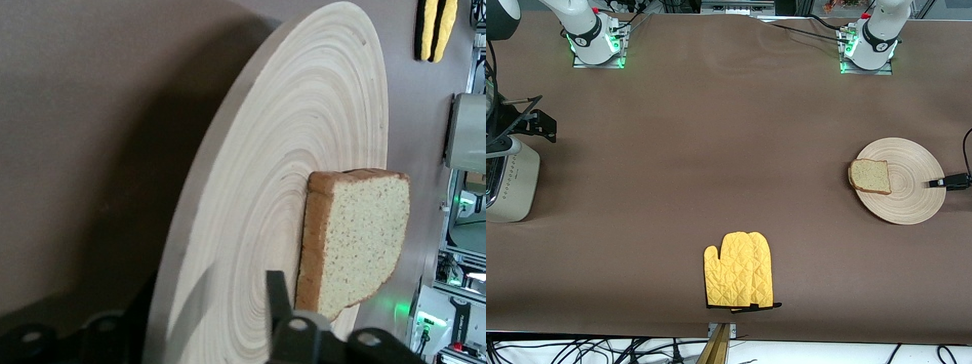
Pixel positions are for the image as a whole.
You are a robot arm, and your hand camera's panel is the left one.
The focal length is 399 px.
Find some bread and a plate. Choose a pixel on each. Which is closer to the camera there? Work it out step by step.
Bread: at (358, 235), depth ≈ 30.1 cm
Plate: at (260, 199), depth ≈ 21.5 cm
Compare the depths: 21.5 < 30.1
Closer to the camera: plate
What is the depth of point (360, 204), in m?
0.296
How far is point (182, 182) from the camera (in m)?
0.181
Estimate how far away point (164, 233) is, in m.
0.177
